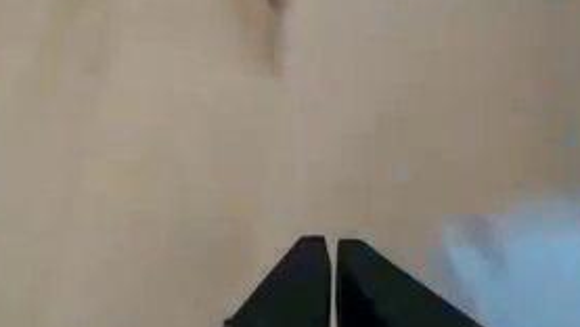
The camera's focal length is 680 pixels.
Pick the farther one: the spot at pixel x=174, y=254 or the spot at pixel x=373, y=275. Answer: the spot at pixel x=174, y=254
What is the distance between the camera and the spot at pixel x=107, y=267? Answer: 14.4 cm
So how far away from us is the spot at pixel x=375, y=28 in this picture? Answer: 17.6 cm
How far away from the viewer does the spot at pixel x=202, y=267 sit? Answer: 14.5 cm
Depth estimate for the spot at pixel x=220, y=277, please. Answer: 14.5 cm
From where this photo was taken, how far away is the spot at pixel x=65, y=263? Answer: 14.4 cm
